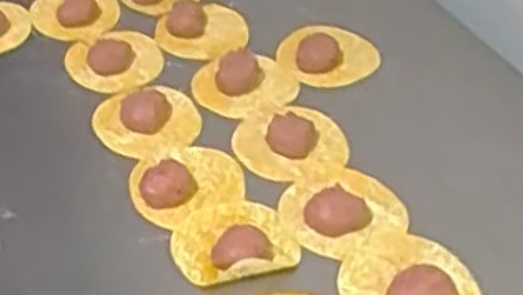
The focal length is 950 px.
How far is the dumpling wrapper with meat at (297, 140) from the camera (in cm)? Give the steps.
Edges: (237, 158), (341, 128)
Physical size ≈ 8.1 cm
Size in the image = √((341 - 237)² + (158 - 128)²) = 108 px
Depth = focal length × physical size / size in the image = 950 × 8.1 / 108 = 71.2 cm
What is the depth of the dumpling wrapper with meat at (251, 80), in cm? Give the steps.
Edges: (195, 100), (288, 71)
Physical size ≈ 8.0 cm
Size in the image = √((288 - 195)² + (100 - 71)²) = 97 px
Depth = focal length × physical size / size in the image = 950 × 8.0 / 97 = 78.4 cm
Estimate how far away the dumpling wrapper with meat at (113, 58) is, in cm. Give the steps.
Edges: (68, 76), (160, 48)
Physical size ≈ 8.2 cm
Size in the image = √((160 - 68)² + (76 - 48)²) = 96 px
Depth = focal length × physical size / size in the image = 950 × 8.2 / 96 = 81.1 cm
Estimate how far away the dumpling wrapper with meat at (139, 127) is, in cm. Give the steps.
Edges: (95, 136), (197, 107)
Physical size ≈ 8.3 cm
Size in the image = √((197 - 95)² + (136 - 107)²) = 106 px
Depth = focal length × physical size / size in the image = 950 × 8.3 / 106 = 74.4 cm
